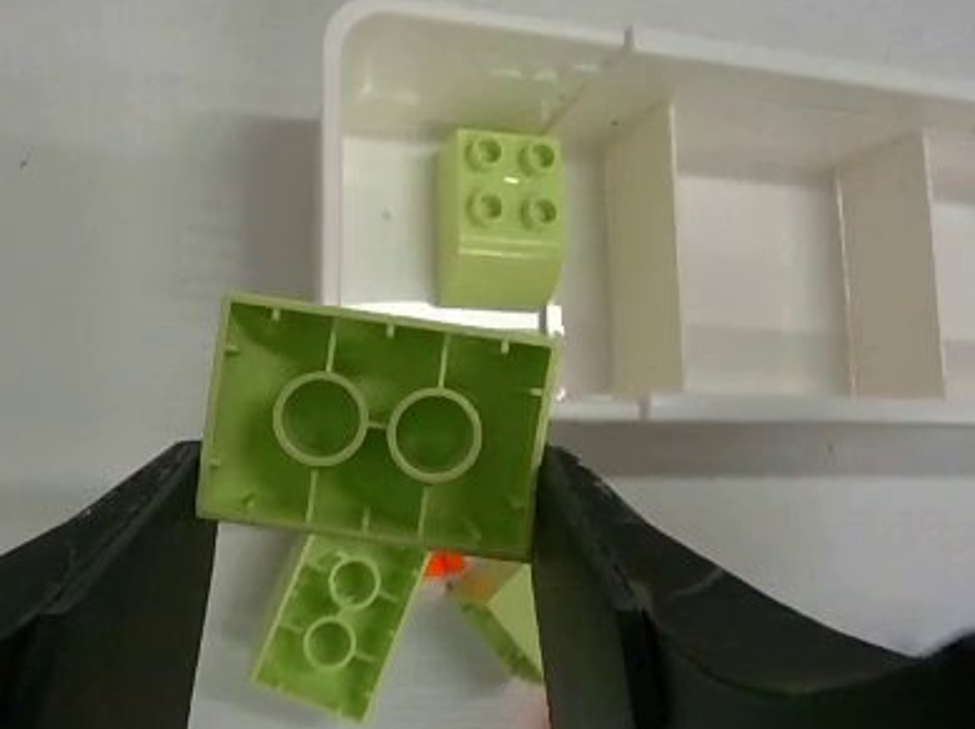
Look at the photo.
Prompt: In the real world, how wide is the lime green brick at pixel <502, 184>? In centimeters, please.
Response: Approx. 3.5 centimeters

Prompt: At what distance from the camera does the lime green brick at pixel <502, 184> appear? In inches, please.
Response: Approx. 10.8 inches

